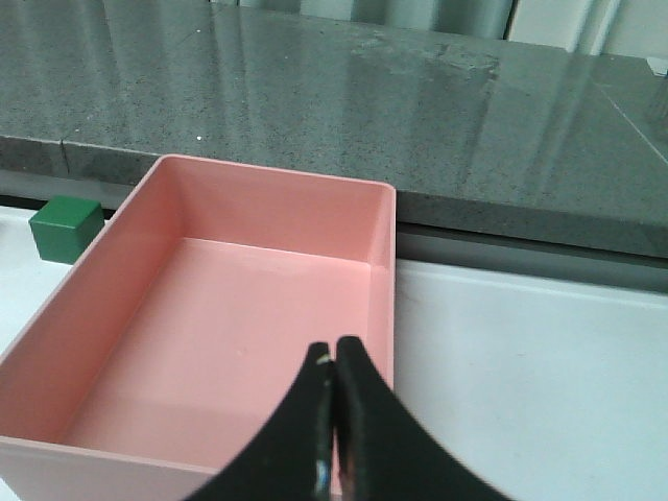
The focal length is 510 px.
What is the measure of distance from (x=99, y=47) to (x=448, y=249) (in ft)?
1.884

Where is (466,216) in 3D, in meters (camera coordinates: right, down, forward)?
(0.142, -0.023, 0.541)

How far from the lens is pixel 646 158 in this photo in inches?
25.68

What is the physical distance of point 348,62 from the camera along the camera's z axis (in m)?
0.830

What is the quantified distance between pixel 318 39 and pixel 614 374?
2.298 ft

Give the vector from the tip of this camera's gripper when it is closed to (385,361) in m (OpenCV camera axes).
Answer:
(0.034, 0.051, 0.229)

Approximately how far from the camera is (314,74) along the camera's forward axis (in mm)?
767

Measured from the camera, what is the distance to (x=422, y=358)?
472mm

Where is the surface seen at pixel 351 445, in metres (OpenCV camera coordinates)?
(0.003, 0.032, 0.080)

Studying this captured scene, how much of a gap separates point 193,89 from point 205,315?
0.336 meters

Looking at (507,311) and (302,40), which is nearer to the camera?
(507,311)

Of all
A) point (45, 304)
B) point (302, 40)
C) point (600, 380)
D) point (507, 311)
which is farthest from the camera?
point (302, 40)

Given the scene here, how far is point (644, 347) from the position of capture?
1.687 feet

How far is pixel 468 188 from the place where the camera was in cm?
54.6

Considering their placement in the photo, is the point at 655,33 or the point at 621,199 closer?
the point at 621,199

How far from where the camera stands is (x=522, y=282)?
57.5cm

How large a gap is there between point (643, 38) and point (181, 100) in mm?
908

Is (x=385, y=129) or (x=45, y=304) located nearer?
(x=45, y=304)

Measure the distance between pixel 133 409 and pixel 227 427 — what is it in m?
0.074

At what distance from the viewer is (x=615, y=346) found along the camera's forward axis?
20.13 inches

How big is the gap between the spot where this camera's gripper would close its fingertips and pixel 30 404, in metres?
0.305

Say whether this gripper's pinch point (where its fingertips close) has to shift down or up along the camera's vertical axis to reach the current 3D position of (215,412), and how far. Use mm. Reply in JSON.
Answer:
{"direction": "down", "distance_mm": 104}

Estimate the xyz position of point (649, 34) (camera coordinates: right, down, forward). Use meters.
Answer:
(0.622, -0.396, 1.008)

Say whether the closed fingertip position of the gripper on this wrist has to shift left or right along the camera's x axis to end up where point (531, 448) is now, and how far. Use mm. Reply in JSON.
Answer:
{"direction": "right", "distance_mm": 157}

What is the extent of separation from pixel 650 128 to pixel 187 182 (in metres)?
0.641

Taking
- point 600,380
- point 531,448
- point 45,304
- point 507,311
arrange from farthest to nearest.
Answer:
point 507,311 → point 600,380 → point 531,448 → point 45,304

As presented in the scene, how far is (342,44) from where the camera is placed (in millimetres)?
897
